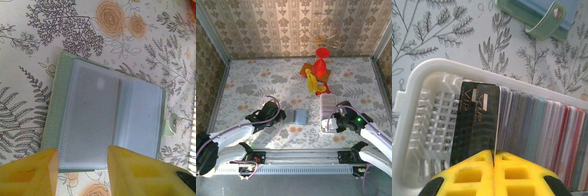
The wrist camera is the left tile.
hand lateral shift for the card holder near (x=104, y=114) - Right 22 mm
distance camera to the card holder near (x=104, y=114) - 168 mm
